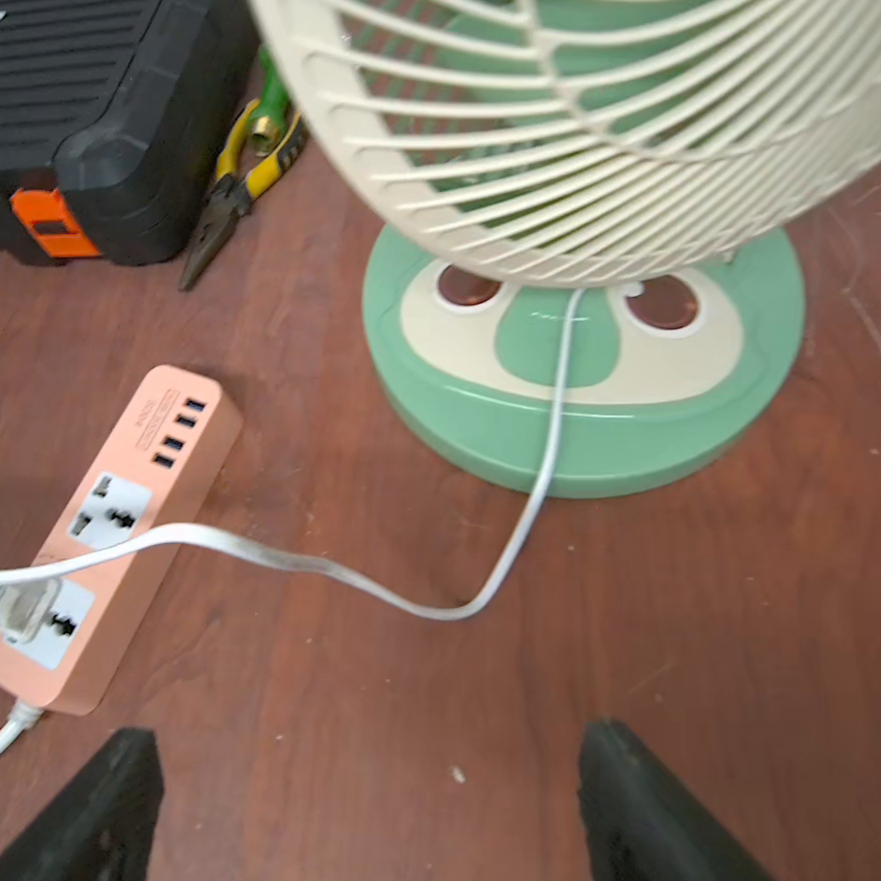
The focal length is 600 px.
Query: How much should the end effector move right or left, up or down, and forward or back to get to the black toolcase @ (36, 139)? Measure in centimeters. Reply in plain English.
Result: 20.6 centimetres to the left, 6.9 centimetres up and 32.9 centimetres forward to reach the black toolcase.
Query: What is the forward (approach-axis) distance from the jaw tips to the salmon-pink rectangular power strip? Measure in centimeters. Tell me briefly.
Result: 19.8 centimetres from the fingertips.
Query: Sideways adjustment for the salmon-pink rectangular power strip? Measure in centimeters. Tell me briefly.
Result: That's 11.3 centimetres to the left.
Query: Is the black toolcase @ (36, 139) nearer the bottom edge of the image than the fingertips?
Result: No.
